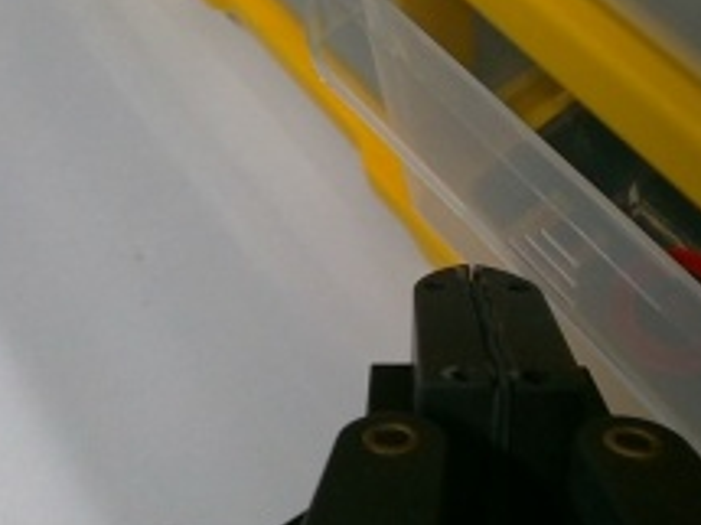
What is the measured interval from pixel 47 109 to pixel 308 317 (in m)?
0.13

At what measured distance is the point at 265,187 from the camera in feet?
0.74

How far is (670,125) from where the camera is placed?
0.08 metres

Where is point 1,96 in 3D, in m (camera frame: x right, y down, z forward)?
(-0.123, -0.059, 0.261)

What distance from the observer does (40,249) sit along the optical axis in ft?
0.76

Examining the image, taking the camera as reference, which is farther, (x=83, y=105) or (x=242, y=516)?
(x=83, y=105)

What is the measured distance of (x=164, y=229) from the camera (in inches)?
8.89

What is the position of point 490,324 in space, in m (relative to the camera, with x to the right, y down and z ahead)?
(0.019, 0.008, 0.092)

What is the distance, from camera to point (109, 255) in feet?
0.74

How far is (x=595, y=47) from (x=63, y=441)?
179 millimetres

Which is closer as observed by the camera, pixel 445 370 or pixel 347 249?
pixel 445 370

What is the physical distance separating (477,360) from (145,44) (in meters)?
0.22

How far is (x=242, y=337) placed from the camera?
0.21m

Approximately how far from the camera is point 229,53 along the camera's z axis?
25.0 centimetres

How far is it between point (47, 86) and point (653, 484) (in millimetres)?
252

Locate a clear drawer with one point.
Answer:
[559,226]

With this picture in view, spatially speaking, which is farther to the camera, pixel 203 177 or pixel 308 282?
pixel 203 177

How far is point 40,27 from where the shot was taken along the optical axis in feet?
0.89
